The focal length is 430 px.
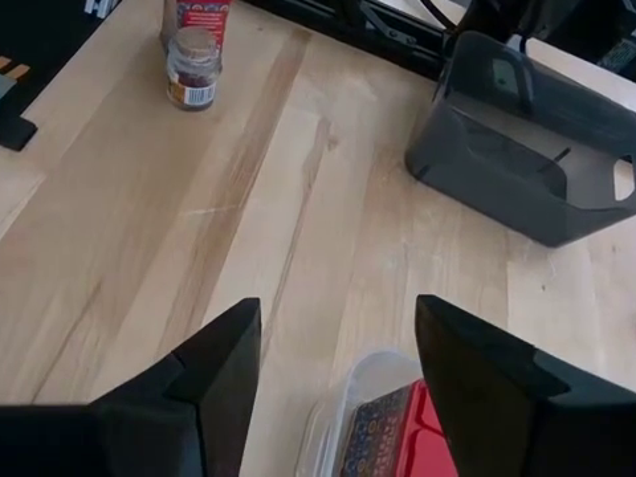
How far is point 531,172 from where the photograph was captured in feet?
1.54

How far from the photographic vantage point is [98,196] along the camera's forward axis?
301mm

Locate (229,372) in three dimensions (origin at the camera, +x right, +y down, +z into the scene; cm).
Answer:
(-1.5, 2.3, 7.2)

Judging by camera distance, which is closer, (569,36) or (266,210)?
(266,210)

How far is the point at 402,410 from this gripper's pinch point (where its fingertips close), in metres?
0.15

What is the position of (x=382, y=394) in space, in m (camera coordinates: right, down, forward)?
(0.044, 0.108, 0.299)

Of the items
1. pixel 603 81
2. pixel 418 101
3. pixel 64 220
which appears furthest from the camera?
pixel 603 81

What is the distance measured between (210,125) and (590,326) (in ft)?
1.24

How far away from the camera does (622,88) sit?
2.033 ft

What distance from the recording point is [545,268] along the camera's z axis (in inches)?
16.03

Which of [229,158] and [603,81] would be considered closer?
[229,158]

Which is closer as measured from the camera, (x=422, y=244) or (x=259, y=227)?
(x=259, y=227)

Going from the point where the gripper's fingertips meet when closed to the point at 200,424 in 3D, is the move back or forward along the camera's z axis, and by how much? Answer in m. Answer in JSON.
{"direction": "back", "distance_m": 0.052}

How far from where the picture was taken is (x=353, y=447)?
268 mm

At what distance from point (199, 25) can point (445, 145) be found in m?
0.22

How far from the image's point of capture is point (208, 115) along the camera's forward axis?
37.0 cm

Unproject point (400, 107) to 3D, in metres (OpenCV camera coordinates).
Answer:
(0.086, -0.137, 0.457)

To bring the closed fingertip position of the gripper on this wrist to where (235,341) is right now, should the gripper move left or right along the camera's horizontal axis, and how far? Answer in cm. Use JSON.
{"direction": "left", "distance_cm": 1.9}

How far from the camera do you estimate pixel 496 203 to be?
395 millimetres

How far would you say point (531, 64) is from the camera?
439mm

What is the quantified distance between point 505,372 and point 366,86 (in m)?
0.43

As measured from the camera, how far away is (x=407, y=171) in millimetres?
413

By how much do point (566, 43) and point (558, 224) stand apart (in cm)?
198.4

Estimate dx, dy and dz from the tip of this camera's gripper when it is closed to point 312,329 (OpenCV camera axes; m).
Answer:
(-0.009, 0.046, 0.196)

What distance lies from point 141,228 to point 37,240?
66 millimetres

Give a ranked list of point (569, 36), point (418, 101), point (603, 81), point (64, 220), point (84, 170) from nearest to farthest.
point (64, 220) < point (84, 170) < point (418, 101) < point (603, 81) < point (569, 36)

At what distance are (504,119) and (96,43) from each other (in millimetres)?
422
